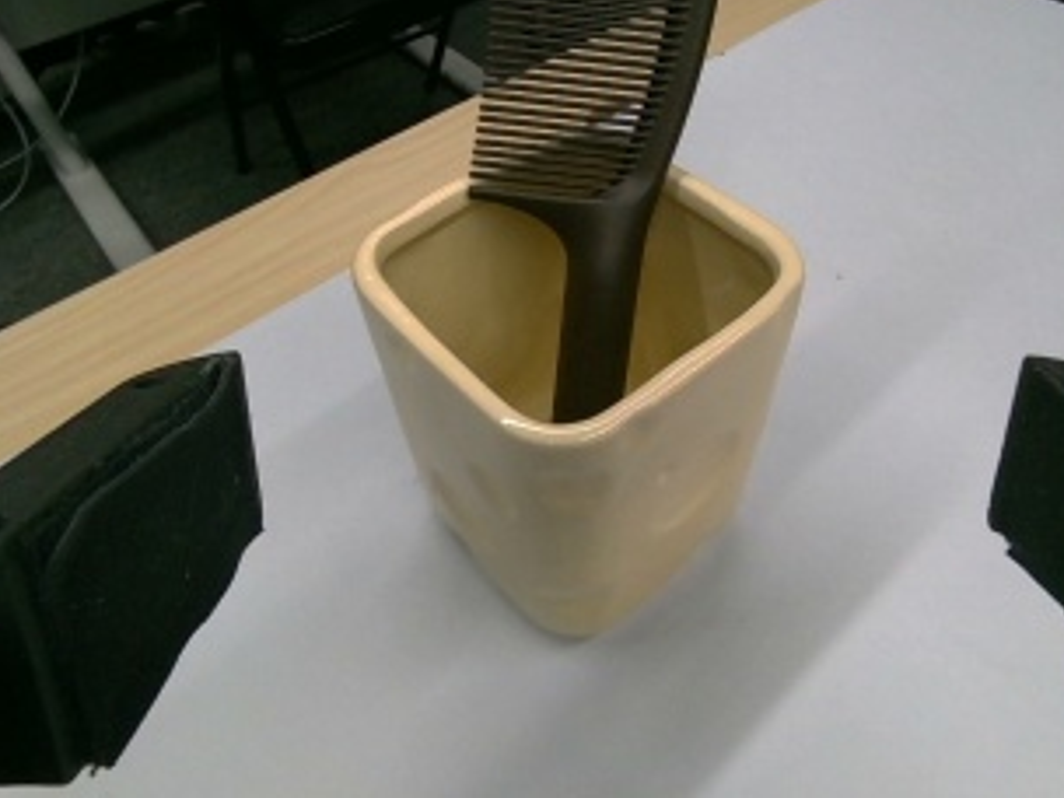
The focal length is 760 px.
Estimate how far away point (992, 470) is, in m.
0.26
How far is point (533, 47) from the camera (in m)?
0.18
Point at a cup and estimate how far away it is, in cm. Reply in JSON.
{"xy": [582, 505], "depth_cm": 15.7}
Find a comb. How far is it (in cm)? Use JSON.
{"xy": [600, 22], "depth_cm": 17.9}
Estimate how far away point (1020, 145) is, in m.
0.37
